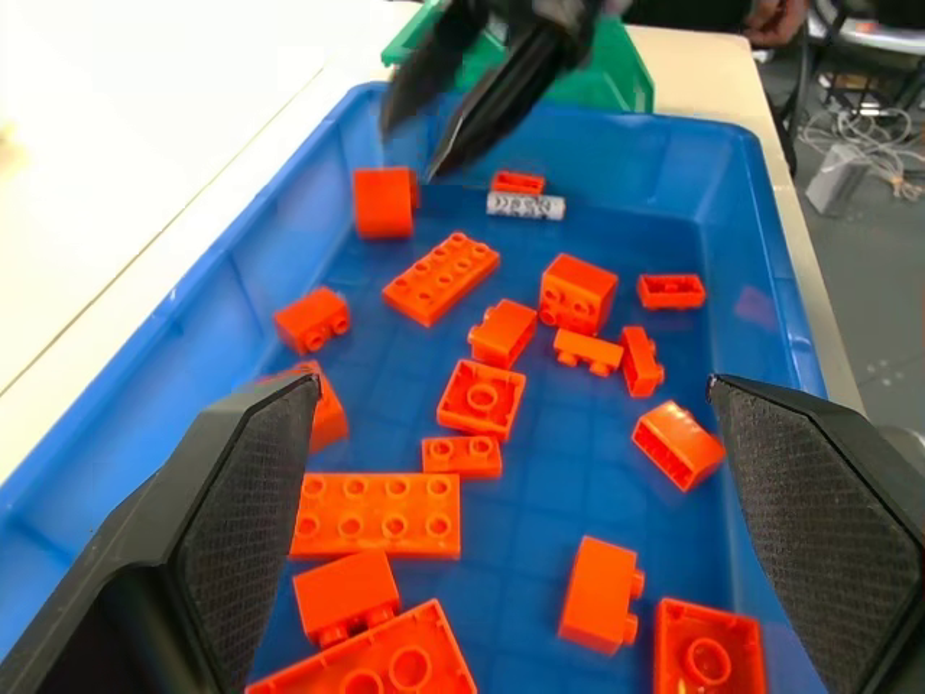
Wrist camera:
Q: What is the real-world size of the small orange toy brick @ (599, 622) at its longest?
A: 3 cm
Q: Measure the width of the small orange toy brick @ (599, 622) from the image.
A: 2 cm
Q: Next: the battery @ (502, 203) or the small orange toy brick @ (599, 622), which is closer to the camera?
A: the small orange toy brick
